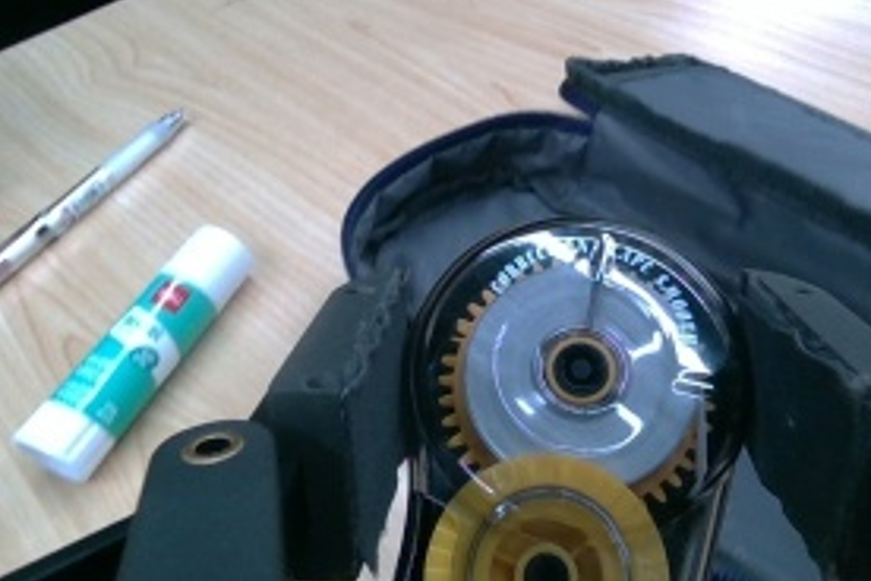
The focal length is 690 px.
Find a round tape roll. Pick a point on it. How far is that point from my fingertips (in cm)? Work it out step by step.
Where the fingertips would meet: at (570, 320), depth ≈ 11.2 cm
Round tape roll: at (547, 538), depth ≈ 7.9 cm
Forward = object depth − fingertip depth = 7.9 − 11.2 = -3.3 cm
Right of the fingertips ≈ -0.5 cm
Down from the fingertips ≈ 2.3 cm
Total distance = √(forward² + right² + down²) = √((-3.3)² + (-0.5)² + 2.3²) = 4.1 cm
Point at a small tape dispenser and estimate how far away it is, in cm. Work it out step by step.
Location: (575, 380)
Edges: (418, 434), (733, 457)
Size in the image = √((733 − 418)² + (457 − 434)²) = 316 px
Real size ≈ 4.0 cm
Depth = focal length × real size / size in the image = 690 × 4.0 / 316 = 8.7 cm
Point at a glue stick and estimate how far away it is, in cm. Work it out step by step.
Location: (74, 431)
Edges: (44, 463), (239, 244)
Size in the image = √((239 − 44)² + (463 − 244)²) = 293 px
Real size ≈ 9.5 cm
Depth = focal length × real size / size in the image = 690 × 9.5 / 293 = 22.4 cm
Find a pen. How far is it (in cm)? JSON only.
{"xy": [52, 225], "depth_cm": 29.7}
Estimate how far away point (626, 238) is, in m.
0.10
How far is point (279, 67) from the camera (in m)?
0.38
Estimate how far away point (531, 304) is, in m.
0.09
